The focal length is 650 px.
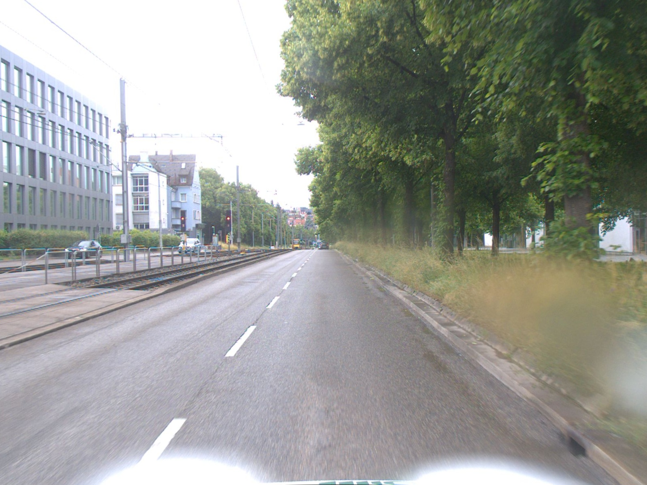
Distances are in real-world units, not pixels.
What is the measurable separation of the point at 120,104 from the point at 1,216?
25.3 metres

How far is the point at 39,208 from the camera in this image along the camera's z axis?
6602 centimetres

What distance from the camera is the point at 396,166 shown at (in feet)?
92.0

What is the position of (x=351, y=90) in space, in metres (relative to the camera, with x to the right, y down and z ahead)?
(0.86, -4.49, 20.14)

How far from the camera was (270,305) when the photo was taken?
590 inches

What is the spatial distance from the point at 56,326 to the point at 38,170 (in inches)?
2378

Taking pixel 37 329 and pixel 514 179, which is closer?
pixel 37 329

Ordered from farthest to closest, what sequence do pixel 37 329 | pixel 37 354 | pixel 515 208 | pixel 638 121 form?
pixel 515 208
pixel 638 121
pixel 37 329
pixel 37 354

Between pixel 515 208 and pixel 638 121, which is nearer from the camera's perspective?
pixel 638 121

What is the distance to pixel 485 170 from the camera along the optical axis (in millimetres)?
29343

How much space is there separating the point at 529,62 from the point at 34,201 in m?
65.5

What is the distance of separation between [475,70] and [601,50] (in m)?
1.64

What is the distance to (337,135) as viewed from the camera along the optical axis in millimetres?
28303

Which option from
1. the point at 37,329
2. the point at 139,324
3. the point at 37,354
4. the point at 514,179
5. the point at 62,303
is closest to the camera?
the point at 37,354

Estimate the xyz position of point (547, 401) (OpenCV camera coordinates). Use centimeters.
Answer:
(198, 134, 574)

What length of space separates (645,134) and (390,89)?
7.34m

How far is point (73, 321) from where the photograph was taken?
38.6ft

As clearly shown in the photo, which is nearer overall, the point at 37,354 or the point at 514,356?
the point at 514,356

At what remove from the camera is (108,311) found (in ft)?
43.3

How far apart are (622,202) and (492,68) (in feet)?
80.3

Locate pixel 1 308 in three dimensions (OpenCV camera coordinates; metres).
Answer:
(-6.58, 1.29, 13.49)

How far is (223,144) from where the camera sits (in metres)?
40.1

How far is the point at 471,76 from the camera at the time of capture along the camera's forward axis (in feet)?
27.3
